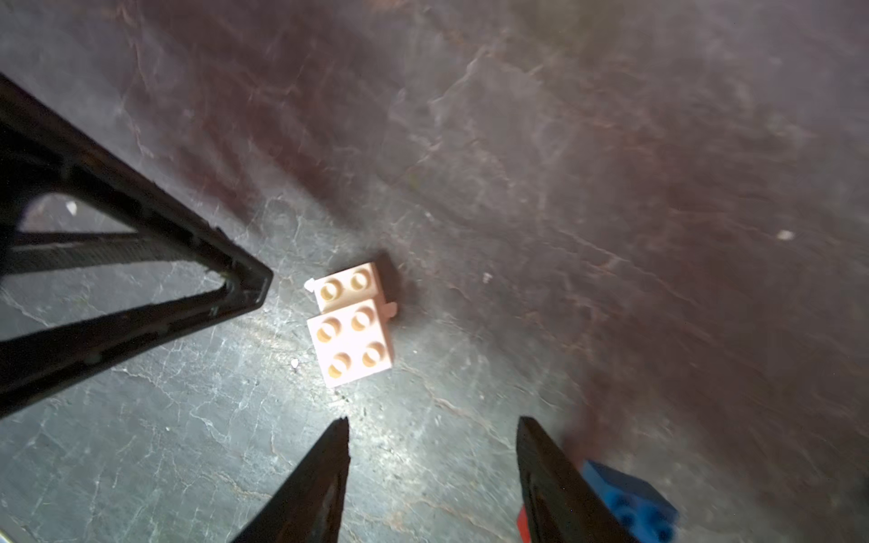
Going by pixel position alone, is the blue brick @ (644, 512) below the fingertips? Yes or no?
yes

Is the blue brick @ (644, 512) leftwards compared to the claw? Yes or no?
no

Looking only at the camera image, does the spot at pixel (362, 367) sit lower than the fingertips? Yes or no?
no

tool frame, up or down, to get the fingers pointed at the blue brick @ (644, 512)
down

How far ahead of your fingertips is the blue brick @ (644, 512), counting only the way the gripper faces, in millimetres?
8 millimetres

